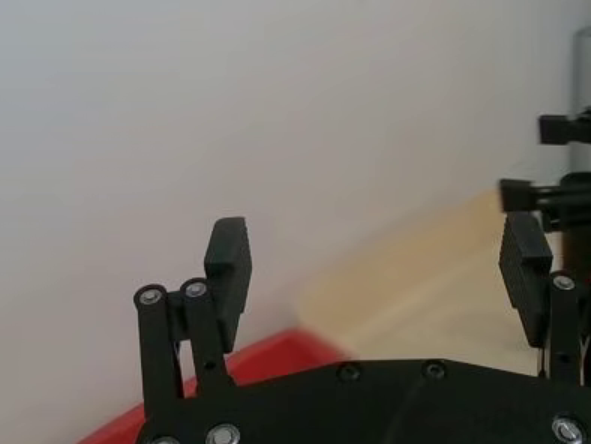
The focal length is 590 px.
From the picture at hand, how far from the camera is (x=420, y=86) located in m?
0.637

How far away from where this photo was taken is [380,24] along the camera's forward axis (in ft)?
1.898

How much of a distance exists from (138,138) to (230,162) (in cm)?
8.7

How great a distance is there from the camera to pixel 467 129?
2.320 ft

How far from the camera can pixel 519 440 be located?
0.101 metres

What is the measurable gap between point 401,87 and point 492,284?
254mm

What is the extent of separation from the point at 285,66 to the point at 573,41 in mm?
503

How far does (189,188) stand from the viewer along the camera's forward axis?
1.626ft

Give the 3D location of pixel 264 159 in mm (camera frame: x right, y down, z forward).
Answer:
(-27, -57, 540)

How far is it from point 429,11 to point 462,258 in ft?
0.932

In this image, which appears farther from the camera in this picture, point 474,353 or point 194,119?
point 474,353

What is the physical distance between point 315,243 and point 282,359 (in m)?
0.153

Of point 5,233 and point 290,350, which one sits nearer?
point 5,233

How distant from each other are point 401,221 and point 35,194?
1.304 feet

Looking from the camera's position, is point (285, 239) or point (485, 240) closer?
point (285, 239)

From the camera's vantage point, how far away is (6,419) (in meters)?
0.436

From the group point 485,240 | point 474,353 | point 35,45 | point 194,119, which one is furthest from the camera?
point 485,240

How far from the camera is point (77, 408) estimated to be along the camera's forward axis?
1.540ft

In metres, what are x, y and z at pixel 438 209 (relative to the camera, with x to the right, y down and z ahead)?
(0.177, -0.016, 0.715)

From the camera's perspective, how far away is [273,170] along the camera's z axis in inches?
21.61

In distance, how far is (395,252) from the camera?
0.612 m

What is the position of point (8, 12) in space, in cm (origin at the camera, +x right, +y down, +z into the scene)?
(-17.8, -13.1, 37.7)

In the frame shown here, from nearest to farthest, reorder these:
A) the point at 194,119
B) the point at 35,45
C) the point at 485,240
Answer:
1. the point at 35,45
2. the point at 194,119
3. the point at 485,240
